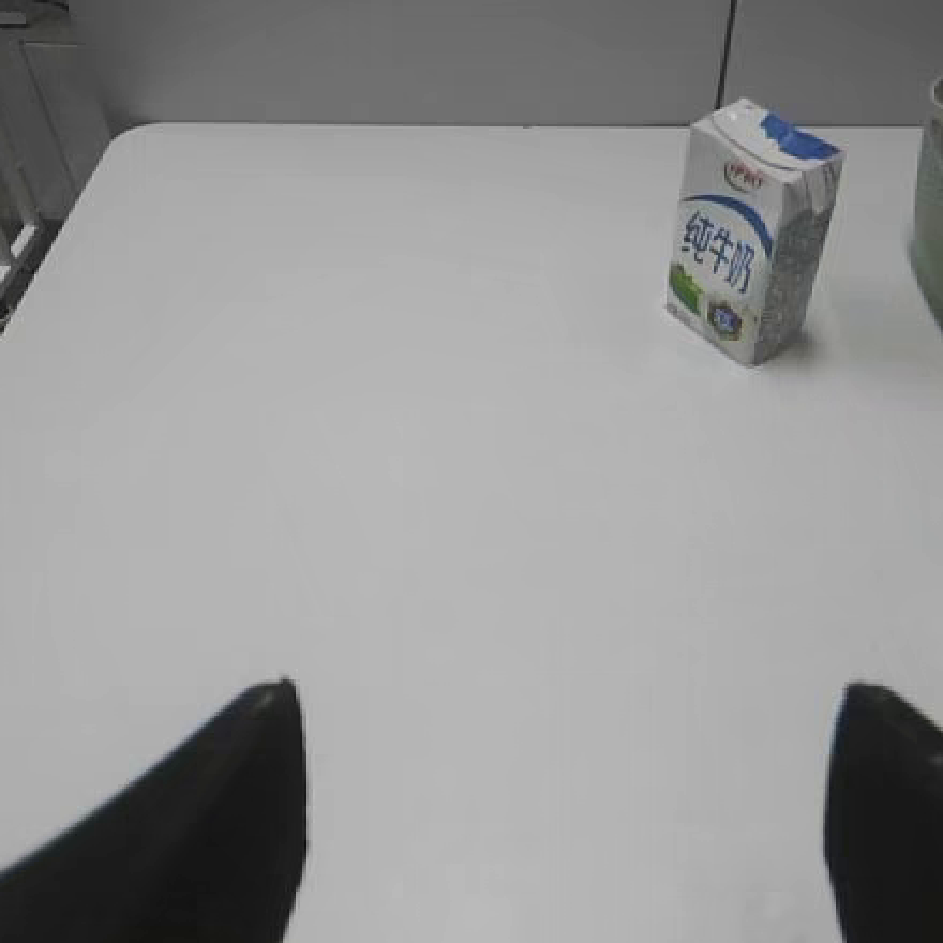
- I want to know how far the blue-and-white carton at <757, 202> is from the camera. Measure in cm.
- About 46.8 centimeters from the camera.
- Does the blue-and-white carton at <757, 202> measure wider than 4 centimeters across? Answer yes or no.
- yes
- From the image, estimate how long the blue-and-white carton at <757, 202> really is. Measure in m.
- 0.113 meters end to end.
